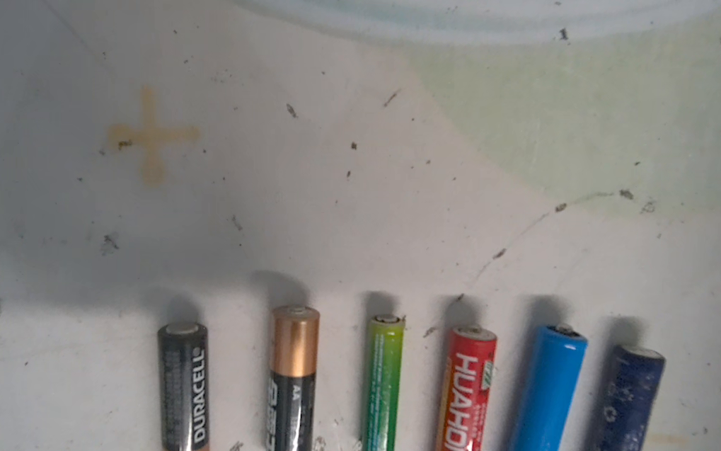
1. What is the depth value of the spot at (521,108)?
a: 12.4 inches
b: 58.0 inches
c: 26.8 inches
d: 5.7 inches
d: 5.7 inches
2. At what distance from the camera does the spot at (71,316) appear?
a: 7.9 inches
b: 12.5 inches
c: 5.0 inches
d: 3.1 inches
c: 5.0 inches
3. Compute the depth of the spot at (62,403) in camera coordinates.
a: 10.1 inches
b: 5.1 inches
b: 5.1 inches
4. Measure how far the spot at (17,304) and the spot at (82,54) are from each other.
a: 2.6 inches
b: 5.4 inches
a: 2.6 inches
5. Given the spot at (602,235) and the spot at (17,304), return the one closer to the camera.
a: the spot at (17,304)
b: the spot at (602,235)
a: the spot at (17,304)
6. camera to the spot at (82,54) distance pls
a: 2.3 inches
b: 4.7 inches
b: 4.7 inches
